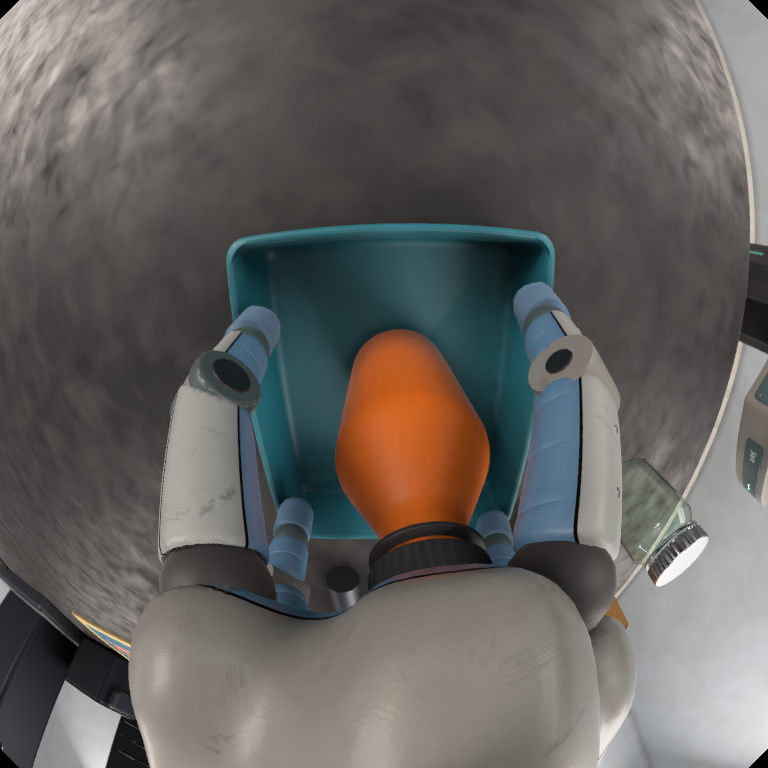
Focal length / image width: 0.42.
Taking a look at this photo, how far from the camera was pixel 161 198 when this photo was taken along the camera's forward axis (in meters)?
0.148

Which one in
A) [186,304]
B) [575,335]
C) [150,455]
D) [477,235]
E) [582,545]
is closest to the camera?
[582,545]

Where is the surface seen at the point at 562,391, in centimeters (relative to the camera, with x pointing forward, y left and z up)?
(6.6, -4.2, -0.2)

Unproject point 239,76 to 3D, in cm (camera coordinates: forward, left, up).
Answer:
(11.8, 9.1, 19.3)

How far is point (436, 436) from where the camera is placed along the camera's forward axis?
89 mm

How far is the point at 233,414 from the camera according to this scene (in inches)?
2.74

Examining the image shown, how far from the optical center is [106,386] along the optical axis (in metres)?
0.198

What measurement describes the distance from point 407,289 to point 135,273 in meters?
0.188

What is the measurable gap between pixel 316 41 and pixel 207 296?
18.3 centimetres

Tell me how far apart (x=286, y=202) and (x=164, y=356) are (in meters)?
0.136

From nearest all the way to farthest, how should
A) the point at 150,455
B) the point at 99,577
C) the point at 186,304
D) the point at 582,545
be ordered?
the point at 582,545, the point at 186,304, the point at 150,455, the point at 99,577

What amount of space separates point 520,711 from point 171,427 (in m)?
0.081

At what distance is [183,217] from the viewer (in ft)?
0.508

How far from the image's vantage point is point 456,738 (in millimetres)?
14

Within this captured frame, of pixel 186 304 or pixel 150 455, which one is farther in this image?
pixel 150 455

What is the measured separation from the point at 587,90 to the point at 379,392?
24.9cm

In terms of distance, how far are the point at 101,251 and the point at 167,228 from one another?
0.069 meters

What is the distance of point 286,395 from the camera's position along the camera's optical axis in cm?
19.8

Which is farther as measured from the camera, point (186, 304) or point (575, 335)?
point (186, 304)

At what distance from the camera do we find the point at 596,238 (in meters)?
0.163

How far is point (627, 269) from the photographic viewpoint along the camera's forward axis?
6.70 inches

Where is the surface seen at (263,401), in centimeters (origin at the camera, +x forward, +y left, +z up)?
(16.3, 6.5, -0.9)
